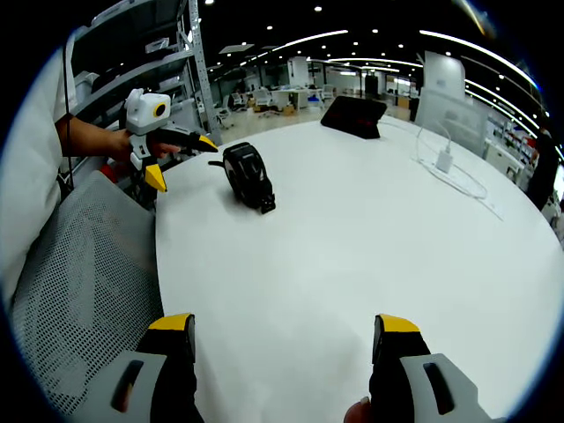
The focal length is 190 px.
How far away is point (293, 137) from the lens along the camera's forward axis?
490 mm

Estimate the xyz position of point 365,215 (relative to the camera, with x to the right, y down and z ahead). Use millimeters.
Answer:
(109, -12, 237)

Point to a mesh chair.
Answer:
(80, 292)

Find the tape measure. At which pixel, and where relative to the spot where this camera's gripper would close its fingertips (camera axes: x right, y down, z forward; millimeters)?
(248,174), offset (-53, -128, 115)

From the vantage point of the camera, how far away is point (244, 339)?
13.9 cm

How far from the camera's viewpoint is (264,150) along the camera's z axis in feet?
1.44

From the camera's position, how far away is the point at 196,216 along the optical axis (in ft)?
0.90

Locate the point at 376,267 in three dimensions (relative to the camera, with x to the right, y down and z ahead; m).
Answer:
(0.098, 0.046, 0.179)

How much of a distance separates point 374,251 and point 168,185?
0.45 meters

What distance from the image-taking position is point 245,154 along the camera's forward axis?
0.779ft

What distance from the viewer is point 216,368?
0.12 meters

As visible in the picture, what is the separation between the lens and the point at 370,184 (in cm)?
29.1

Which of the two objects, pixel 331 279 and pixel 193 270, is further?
pixel 193 270

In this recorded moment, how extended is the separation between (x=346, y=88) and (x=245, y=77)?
308.2cm

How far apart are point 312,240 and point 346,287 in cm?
7.1

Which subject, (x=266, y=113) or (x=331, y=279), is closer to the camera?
(x=331, y=279)

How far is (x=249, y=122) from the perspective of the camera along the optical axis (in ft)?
11.38

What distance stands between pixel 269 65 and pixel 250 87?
95.4cm

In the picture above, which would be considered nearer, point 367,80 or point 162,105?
point 162,105
